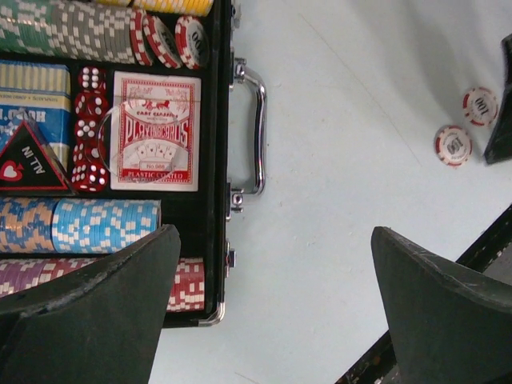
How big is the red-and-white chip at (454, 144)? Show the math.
Actual span ≈ 4.1 cm
Edge pixels: (454, 126), (454, 166)
Span in the image = 166 - 126 = 40 px
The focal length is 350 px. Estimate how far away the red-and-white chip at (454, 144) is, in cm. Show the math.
Distance = focal length · actual span / span in the image = 350 · 4.1 / 40 = 35.9 cm
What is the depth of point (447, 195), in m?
0.344
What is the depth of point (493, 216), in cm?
35.3
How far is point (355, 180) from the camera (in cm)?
32.5
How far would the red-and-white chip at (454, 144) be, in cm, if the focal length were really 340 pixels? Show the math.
Distance = focal length · actual span / span in the image = 340 · 4.1 / 40 = 34.8 cm
